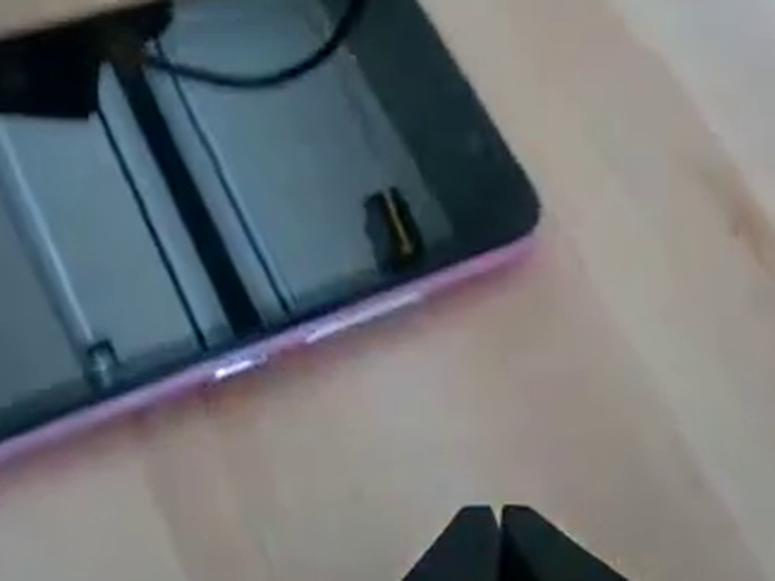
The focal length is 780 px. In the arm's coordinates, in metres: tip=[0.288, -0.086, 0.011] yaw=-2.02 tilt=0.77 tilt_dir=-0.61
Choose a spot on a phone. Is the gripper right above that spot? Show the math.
Phone: pixel (27, 264)
Spot straight below the gripper: (465, 575)
Offset right in the image ≈ -0.080 m
Offset up in the image ≈ 0.053 m
Image right, in the arm's axes = (cos(yaw), sin(yaw)) = (cos(-2.02), sin(-2.02)) = (-0.434, -0.901)
Image up, in the arm's axes = (-sin(yaw), cos(yaw)) = (0.901, -0.434)
Move = offset right * image right + offset up * image up = -0.080 * (-0.434, -0.901) + 0.053 * (0.901, -0.434) = (0.082, 0.049) m
Target = tip + move = (0.288, -0.086) + (0.082, 0.049) = (0.370, -0.037) m
Length of the move = sqrt(0.082^2 + 0.049^2) = 0.096 m
Lined up (within 0.02 m)? 0.096 >= 0.02, so no
